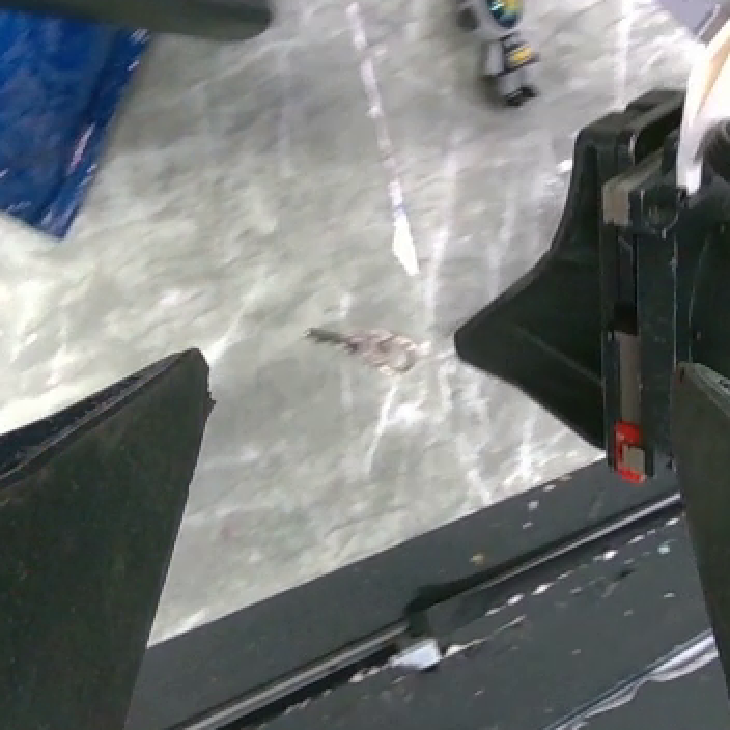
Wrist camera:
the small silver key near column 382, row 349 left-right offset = Left 0.030 m.
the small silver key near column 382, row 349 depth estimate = 0.323 m.
